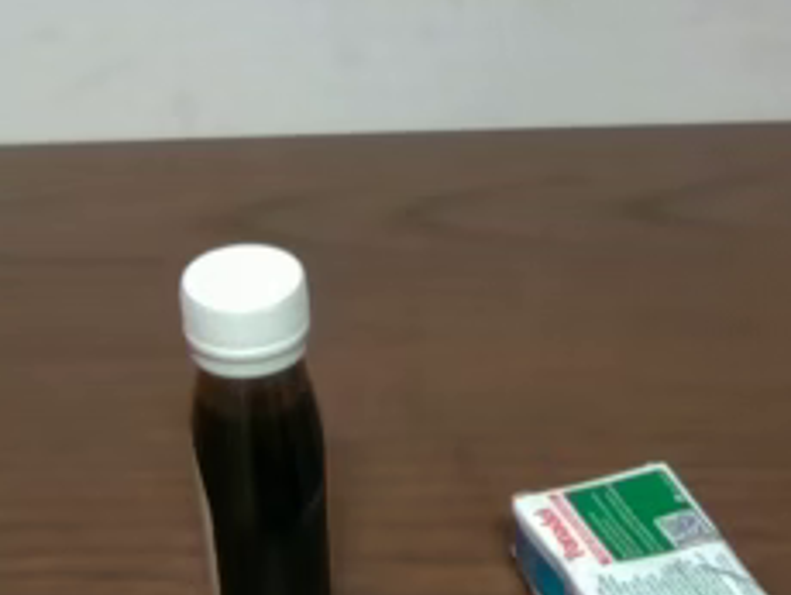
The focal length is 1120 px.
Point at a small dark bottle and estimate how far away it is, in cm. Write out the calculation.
Position in the image: (242, 290)
Edges: (198, 459), (322, 449)
Size in pixels = sqrt((322 - 198)^2 + (459 - 449)^2) = 124 px
Physical size: about 3.0 cm
Distance from the camera = focal length * physical size / size in pixels = 1120 * 3.0 / 124 = 27.1 cm
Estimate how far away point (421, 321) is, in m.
0.455
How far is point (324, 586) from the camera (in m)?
0.304
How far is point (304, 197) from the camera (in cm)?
54.7
